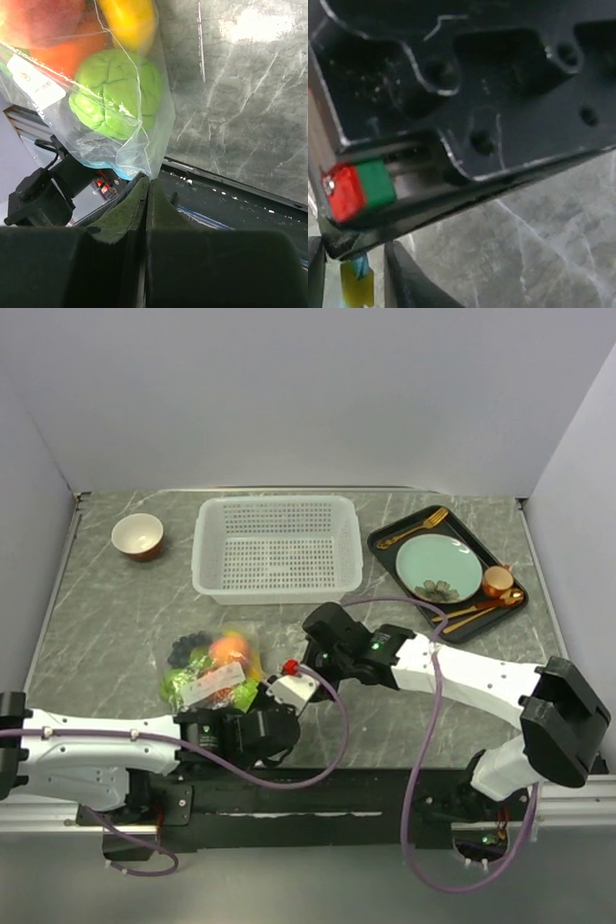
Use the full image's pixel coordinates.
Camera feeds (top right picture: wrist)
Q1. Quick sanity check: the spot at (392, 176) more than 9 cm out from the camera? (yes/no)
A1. no

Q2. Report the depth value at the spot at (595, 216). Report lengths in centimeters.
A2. 24.6 cm

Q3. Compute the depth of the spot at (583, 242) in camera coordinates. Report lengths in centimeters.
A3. 24.3 cm

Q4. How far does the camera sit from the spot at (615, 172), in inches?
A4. 9.9 in

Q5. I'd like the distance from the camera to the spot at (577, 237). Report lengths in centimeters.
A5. 24.3 cm

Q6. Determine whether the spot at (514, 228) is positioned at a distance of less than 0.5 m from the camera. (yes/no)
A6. yes

